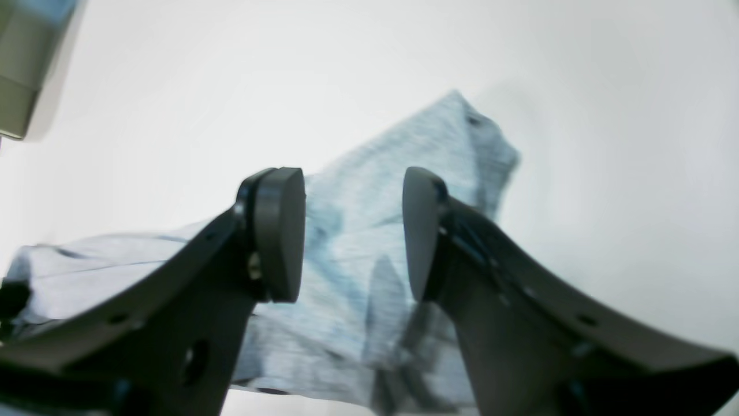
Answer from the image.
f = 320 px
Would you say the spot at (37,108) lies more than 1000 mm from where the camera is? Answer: nope
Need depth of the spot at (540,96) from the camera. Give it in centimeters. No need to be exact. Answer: roughly 23 cm
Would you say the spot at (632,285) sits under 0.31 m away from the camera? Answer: yep
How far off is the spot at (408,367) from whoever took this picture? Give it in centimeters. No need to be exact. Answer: roughly 22 cm
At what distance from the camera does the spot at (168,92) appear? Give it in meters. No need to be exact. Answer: roughly 0.40 m
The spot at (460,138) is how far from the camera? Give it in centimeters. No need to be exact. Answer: roughly 24 cm
